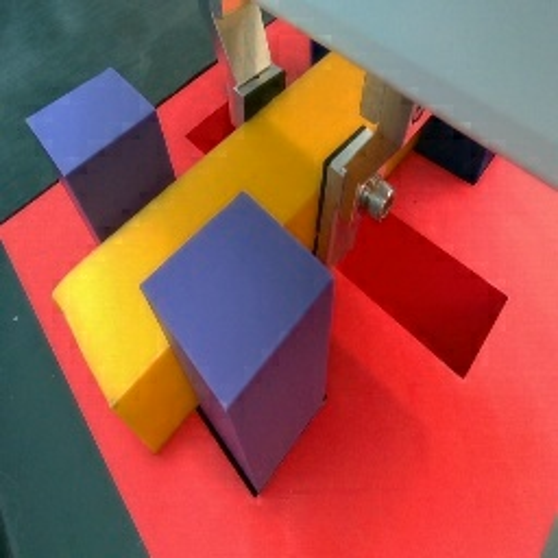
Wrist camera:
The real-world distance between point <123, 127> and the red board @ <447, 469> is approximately 5.0 inches.
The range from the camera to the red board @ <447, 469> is 4.0 inches.
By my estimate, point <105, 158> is 4.1 inches from the camera.
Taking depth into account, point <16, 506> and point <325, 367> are 6.5 inches apart.
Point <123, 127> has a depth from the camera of 4.2 inches.
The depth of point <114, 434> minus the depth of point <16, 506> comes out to -1.7 inches.
